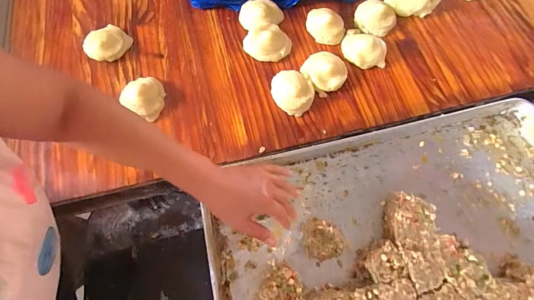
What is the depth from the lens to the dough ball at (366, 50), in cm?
59.4
